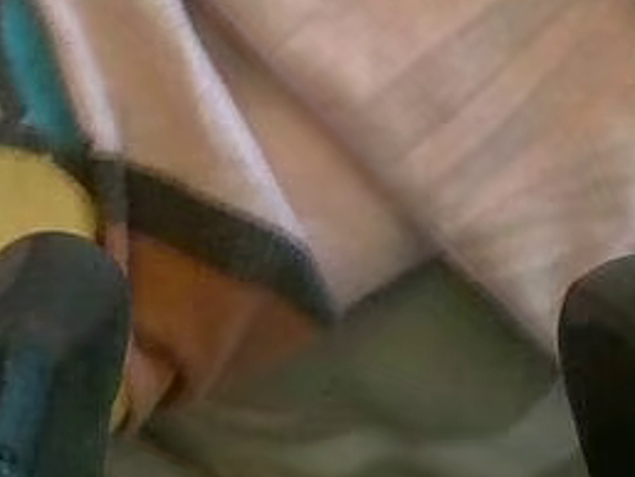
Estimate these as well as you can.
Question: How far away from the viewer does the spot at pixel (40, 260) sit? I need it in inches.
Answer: 3.7

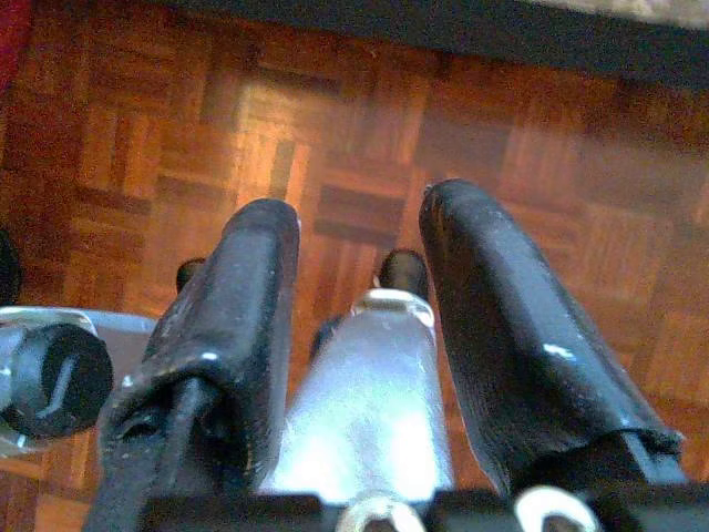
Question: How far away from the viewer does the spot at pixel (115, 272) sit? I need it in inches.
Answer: 28.4

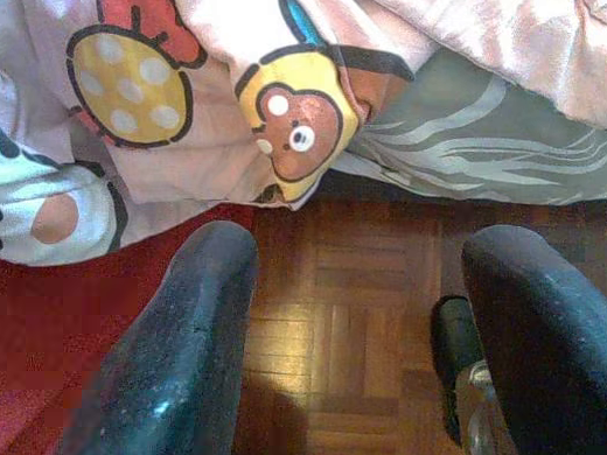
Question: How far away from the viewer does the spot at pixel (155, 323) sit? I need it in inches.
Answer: 2.6

